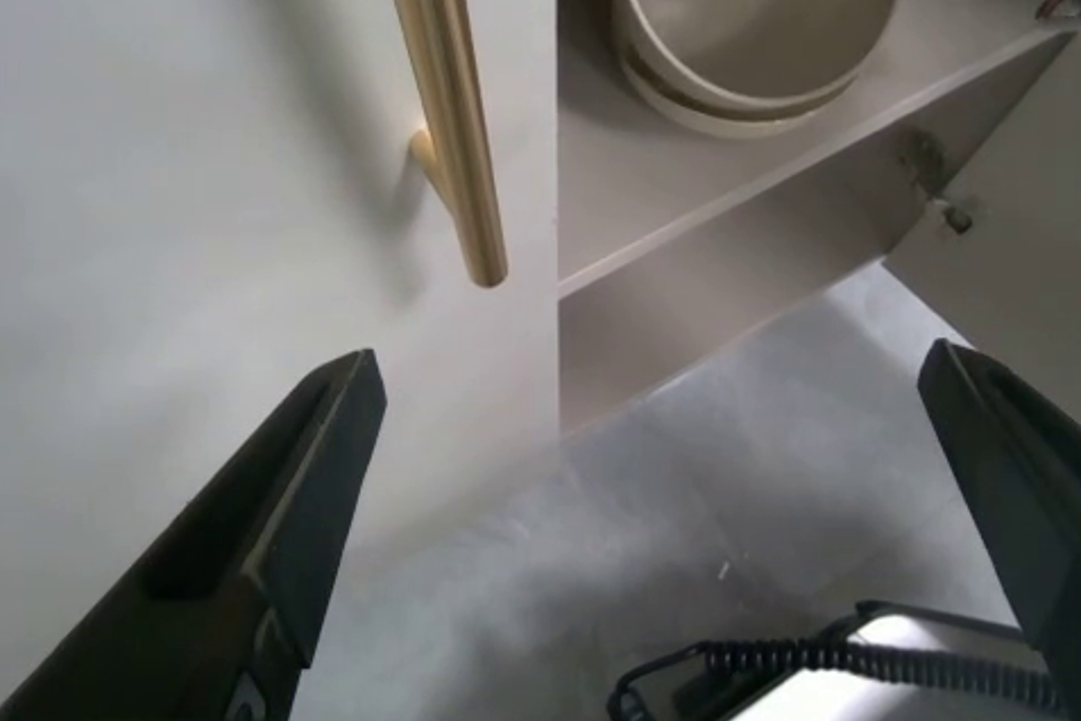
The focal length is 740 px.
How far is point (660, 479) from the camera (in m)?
0.758
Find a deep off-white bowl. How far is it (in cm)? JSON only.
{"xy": [755, 51], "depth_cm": 42.8}
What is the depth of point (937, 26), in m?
0.468
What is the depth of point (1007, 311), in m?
0.640
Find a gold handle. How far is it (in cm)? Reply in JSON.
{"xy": [449, 148], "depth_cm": 15.7}
